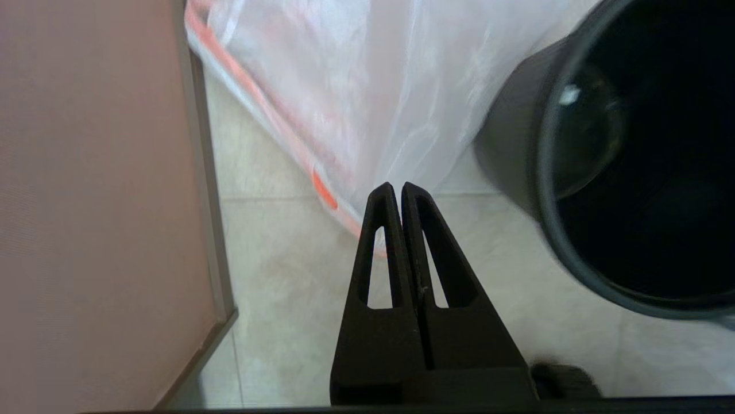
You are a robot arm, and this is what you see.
**So is point 590,309 further from the camera than 0.9 m, would you say? Write 1 for yes and 0 for no.**
0

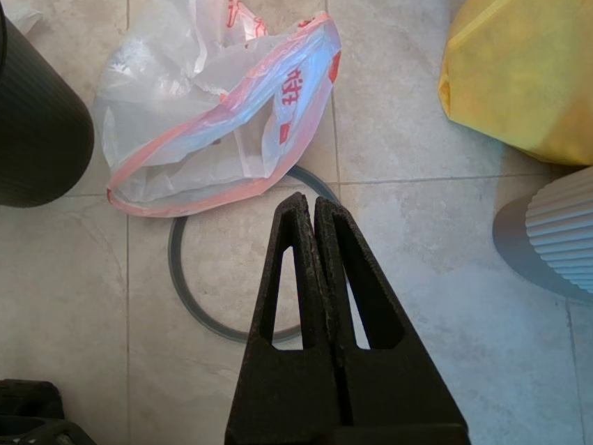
**So is point 534,110 further from the camera than 0.37 m, would you say? Write 1 for yes and 0 for no.**
1

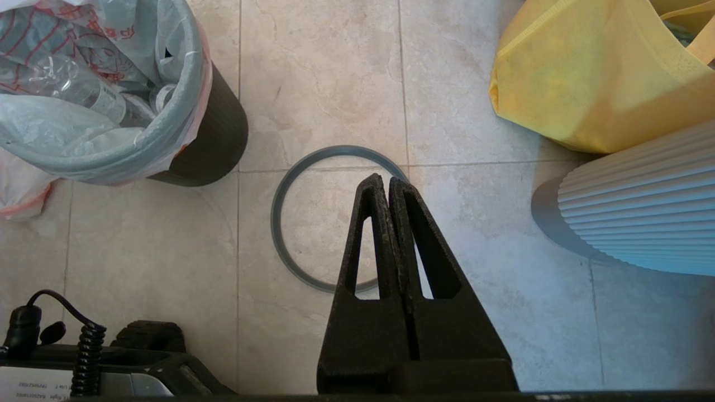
**So is point 557,336 further from the camera than 0.3 m, would you say? Write 1 for yes and 0 for no.**
1

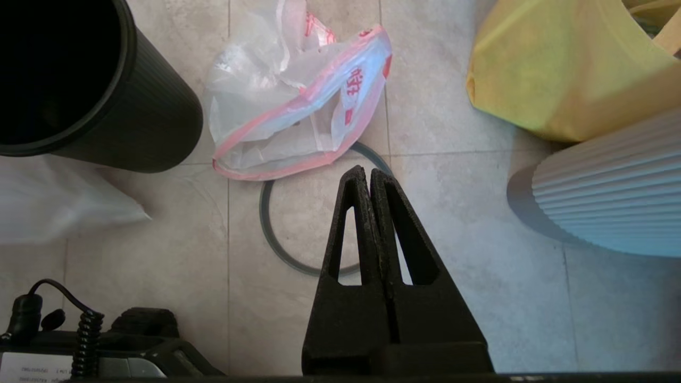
**So is point 355,149 further from the camera than 0.3 m, would you say? Write 1 for yes and 0 for no.**
1

